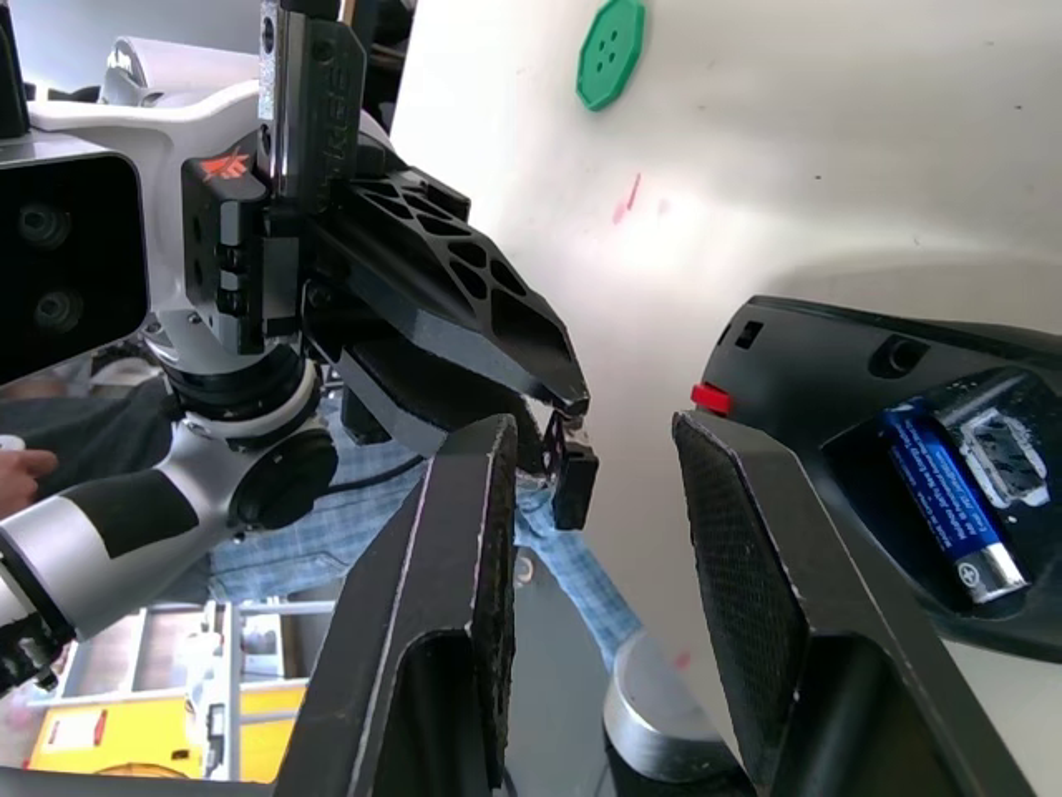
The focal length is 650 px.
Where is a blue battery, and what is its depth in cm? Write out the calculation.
Location: (949, 502)
Endpoints: (898, 408), (1000, 593)
Span in pixels = √((1000 - 898)² + (593 - 408)²) = 211 px
Actual span ≈ 3.6 cm
Distance from the camera = focal length · actual span / span in pixels = 650 · 3.6 / 211 = 11.1 cm
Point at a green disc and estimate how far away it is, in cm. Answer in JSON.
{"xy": [609, 52], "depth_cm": 27.4}
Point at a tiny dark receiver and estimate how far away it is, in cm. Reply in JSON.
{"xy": [576, 482], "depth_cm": 9.8}
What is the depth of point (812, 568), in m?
0.062
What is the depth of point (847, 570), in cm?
6.3
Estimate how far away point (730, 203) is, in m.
0.204
